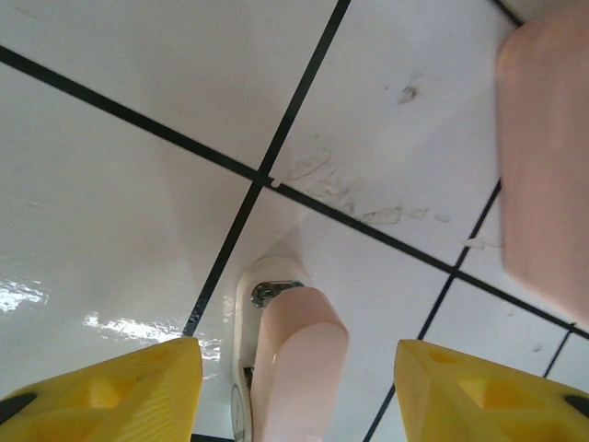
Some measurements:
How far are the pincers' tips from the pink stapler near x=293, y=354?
2 millimetres.
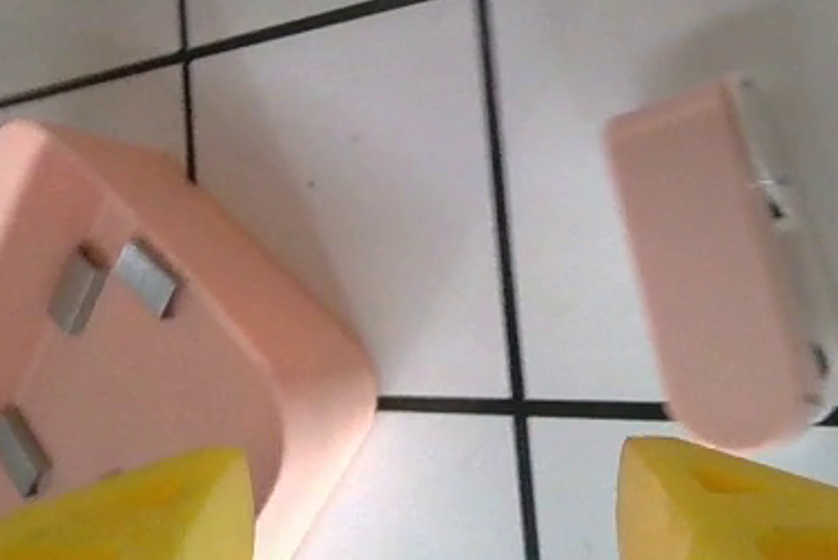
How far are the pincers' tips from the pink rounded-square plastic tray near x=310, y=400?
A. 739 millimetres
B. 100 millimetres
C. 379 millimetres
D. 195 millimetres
B
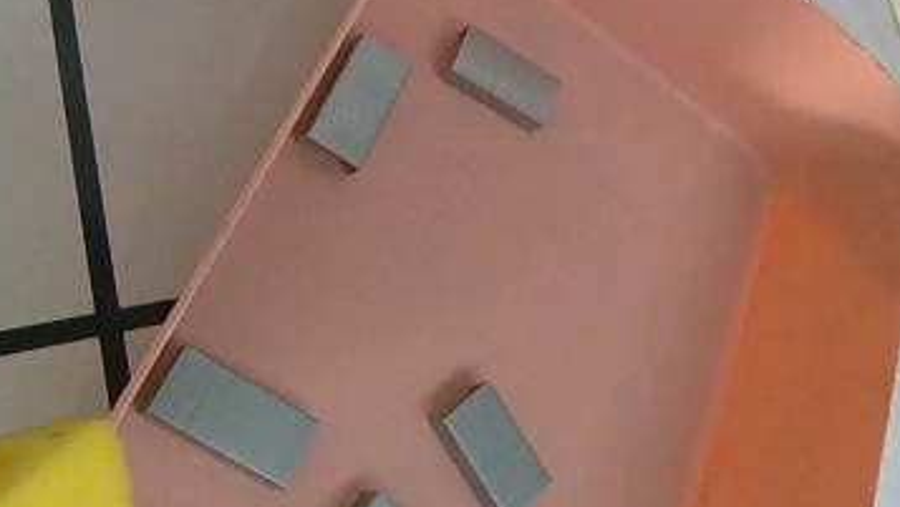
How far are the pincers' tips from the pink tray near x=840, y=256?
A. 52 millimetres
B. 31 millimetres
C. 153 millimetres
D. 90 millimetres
C
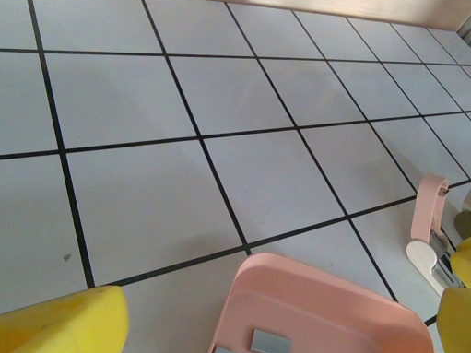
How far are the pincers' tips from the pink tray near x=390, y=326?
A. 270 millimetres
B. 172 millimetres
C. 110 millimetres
B
